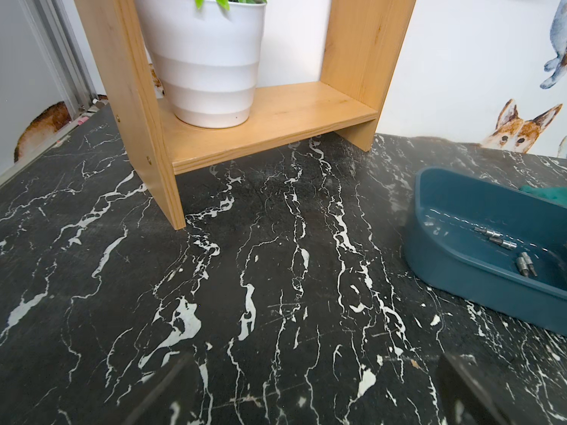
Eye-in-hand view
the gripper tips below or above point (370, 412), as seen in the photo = above
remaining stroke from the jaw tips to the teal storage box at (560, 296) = 0.11 m
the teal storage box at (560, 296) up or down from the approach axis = down
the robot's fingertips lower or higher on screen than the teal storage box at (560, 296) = lower
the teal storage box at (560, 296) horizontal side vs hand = right
